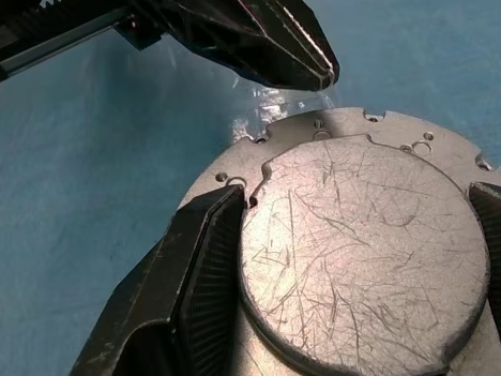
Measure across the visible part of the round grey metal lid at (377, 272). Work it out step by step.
True size ≈ 5.0 cm
Opposite edges: (245, 223), (480, 311)
Size in pixels = √((480 − 245)² + (311 − 223)²) = 251 px
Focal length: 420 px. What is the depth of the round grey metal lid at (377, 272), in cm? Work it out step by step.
Distance from the camera = focal length × true size / size in pixels = 420 × 5.0 / 251 = 8.4 cm
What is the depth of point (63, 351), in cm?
12.6
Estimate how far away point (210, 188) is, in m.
0.10
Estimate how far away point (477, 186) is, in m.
0.10
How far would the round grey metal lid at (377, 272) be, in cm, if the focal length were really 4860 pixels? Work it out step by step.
Distance from the camera = focal length × true size / size in pixels = 4860 × 5.0 / 251 = 96.8 cm
